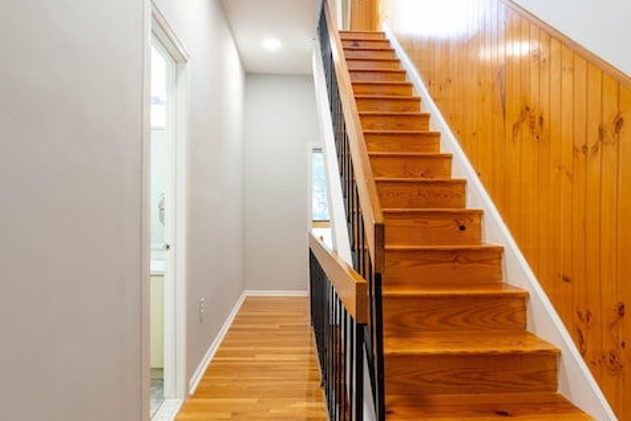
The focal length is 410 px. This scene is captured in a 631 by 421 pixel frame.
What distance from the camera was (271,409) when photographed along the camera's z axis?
2428mm

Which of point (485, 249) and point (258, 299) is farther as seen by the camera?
point (258, 299)

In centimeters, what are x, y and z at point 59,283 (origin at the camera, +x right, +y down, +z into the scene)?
(-70, 20, 119)

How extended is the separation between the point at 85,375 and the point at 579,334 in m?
1.73

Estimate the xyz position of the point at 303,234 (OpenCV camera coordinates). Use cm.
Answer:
(-14, 31, 543)

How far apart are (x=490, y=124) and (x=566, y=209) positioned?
790 mm

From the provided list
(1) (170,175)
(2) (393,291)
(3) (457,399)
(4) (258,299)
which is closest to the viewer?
(3) (457,399)

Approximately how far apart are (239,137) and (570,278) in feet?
13.0

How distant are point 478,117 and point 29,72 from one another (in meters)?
2.12

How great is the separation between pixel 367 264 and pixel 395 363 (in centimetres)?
48

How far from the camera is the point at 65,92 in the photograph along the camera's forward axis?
3.98 ft

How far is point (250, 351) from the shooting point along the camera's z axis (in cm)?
340

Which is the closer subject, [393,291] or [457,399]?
[457,399]

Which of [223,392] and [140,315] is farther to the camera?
[223,392]

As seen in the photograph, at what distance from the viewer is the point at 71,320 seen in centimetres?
125

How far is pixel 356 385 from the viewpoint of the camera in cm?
130

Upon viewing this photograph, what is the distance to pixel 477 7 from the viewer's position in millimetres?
2322

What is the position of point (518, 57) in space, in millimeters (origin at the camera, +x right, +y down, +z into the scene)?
(993, -745, 1904)

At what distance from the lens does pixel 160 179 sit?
12.2 ft

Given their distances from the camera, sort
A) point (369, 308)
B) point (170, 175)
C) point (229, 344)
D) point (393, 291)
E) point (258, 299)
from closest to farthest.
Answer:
point (369, 308) < point (393, 291) < point (170, 175) < point (229, 344) < point (258, 299)

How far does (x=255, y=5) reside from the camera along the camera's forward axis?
3612 millimetres

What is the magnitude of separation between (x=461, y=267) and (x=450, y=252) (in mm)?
95

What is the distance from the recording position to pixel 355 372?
134cm
